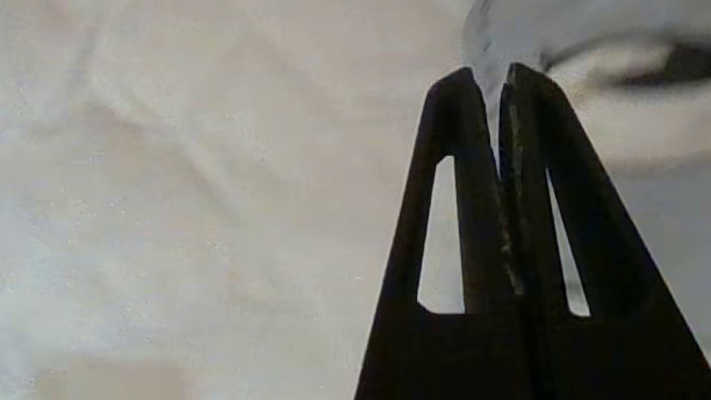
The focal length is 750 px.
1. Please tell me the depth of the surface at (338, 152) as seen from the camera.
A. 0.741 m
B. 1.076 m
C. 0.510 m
C
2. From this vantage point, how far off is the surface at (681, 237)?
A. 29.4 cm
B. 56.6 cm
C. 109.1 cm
A
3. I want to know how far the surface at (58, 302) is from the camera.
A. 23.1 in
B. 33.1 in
A
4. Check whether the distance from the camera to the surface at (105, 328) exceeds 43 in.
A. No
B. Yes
A
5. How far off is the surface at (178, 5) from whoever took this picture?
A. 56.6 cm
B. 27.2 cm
A
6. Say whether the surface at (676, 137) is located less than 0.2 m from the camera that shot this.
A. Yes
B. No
B
